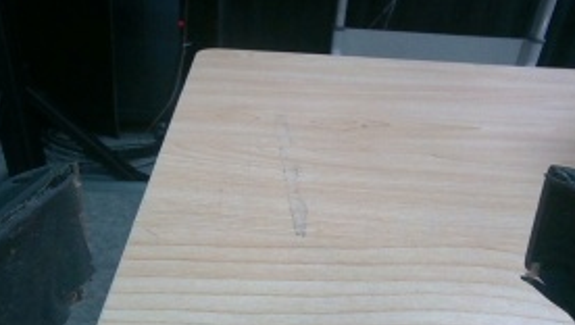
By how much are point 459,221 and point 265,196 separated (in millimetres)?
98

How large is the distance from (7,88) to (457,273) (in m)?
0.87

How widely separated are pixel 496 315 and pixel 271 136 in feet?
0.52

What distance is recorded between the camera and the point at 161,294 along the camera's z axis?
0.559 ft

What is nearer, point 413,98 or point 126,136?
point 413,98

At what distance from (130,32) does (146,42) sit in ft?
0.17

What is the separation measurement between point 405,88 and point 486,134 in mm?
82

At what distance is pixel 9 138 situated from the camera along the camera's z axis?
2.796ft

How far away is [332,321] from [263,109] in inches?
7.19

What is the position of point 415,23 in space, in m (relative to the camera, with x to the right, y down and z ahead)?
(0.390, -0.425, 1.406)

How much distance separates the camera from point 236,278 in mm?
181

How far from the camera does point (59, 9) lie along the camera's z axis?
1.04 metres

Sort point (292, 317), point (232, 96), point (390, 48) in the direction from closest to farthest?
point (292, 317) → point (232, 96) → point (390, 48)

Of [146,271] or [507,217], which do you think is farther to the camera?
[507,217]

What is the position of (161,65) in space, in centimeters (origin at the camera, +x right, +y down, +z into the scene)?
(-35.5, -27.2, 125.4)

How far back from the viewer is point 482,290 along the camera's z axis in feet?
0.62

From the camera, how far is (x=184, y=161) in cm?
25.4

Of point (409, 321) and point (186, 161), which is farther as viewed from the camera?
point (186, 161)

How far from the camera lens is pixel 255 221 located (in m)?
0.21

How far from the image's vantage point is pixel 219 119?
29.9cm

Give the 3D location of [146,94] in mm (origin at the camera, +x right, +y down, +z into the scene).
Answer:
(-408, -196, 1289)

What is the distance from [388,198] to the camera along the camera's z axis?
242 millimetres

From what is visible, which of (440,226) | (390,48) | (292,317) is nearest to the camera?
(292,317)
